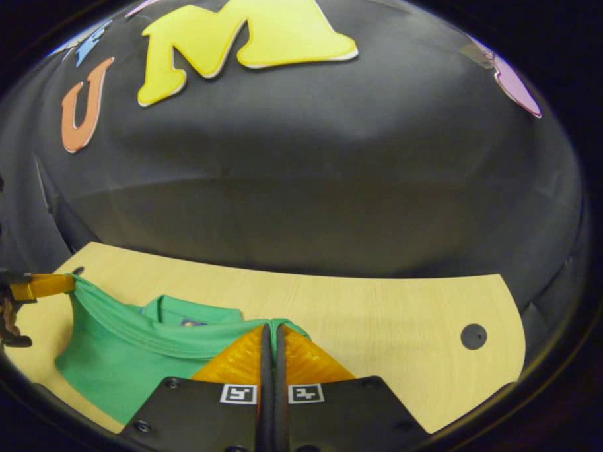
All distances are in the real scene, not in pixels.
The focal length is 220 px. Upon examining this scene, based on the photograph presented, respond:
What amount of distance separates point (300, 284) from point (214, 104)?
0.332m

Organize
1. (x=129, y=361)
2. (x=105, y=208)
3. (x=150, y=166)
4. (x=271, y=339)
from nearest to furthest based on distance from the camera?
(x=271, y=339)
(x=129, y=361)
(x=150, y=166)
(x=105, y=208)

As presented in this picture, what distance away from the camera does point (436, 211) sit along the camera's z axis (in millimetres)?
255

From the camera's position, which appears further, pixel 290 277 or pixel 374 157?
pixel 290 277

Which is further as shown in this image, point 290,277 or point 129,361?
point 290,277

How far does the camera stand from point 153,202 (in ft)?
1.039

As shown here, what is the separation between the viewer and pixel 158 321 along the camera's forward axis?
22.9cm

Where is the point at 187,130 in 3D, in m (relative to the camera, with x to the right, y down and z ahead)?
(-0.157, -0.160, 0.242)

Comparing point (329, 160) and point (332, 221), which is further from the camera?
point (332, 221)

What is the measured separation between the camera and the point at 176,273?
0.344 metres

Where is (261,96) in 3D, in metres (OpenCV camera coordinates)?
(-0.041, -0.182, 0.210)

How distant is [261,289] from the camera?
0.320 metres

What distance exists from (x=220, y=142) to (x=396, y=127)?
0.224m

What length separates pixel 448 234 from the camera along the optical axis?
10.71 inches

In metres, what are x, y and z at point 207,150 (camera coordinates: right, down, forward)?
(-0.128, -0.122, 0.256)

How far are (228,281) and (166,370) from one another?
0.665 ft

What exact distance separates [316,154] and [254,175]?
89mm

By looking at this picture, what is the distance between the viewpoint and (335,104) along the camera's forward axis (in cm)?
20.4

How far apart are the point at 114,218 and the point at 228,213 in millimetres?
326

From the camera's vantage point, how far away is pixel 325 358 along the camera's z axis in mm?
89

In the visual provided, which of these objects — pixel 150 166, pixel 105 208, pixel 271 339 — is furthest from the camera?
pixel 105 208

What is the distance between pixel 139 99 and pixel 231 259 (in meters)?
0.389

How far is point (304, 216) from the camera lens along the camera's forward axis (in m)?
0.295
